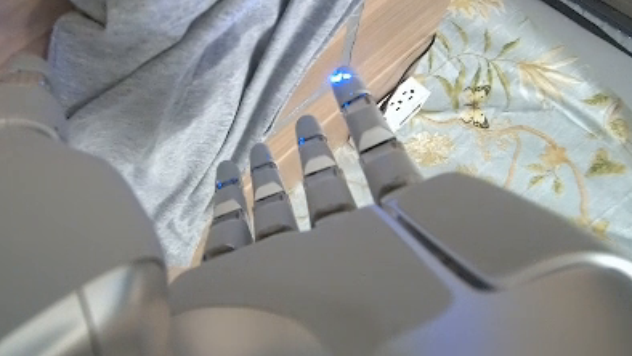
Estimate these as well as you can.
- closer to viewer the point at (583, 113) vs the point at (583, 7): the point at (583, 113)
- est. distance the point at (467, 20) to the point at (438, 116): 18.1 cm
- range the point at (117, 79) to the point at (616, 47): 202.6 cm
- farther one between the point at (438, 116) and the point at (117, 79): the point at (438, 116)
- camera range to the point at (616, 47): 169.2 cm
- measured depth of the point at (550, 12): 173.0 cm
- camera depth of the point at (467, 20): 75.9 cm
